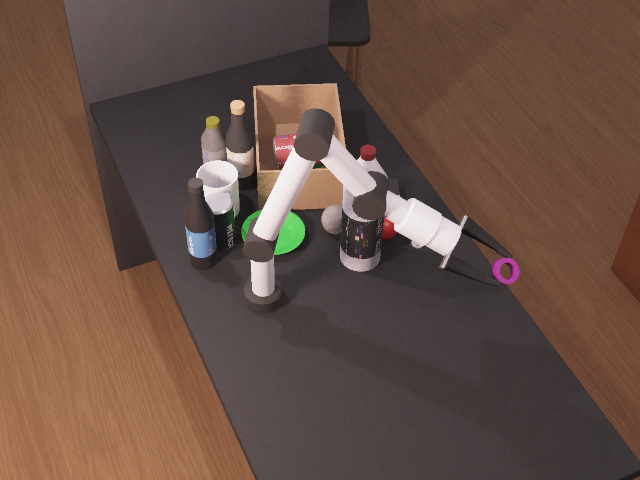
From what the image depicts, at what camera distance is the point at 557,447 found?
5.745ft

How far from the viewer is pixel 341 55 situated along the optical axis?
3.608 meters

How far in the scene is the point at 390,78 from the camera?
3.519 meters

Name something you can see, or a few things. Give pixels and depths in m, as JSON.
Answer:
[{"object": "ball", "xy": [332, 219], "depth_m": 2.054}]

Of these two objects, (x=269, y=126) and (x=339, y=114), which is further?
(x=269, y=126)

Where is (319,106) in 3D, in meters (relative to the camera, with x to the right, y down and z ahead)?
(-0.001, -0.326, 2.312)

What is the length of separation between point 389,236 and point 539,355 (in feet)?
1.348

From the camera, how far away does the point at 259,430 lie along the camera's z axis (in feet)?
5.780

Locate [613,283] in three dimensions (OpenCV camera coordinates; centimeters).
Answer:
(89.0, 13.2, 286.9)

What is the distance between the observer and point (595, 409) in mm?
1808

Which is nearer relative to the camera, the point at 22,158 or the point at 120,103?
the point at 120,103

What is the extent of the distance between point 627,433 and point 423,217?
1.160m

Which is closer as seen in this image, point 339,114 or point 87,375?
point 339,114

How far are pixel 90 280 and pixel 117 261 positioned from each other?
0.328 feet

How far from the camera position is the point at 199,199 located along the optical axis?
1.888m

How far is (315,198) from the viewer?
2129 millimetres

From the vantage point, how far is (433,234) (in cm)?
172.5

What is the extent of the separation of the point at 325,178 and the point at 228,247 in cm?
26.2
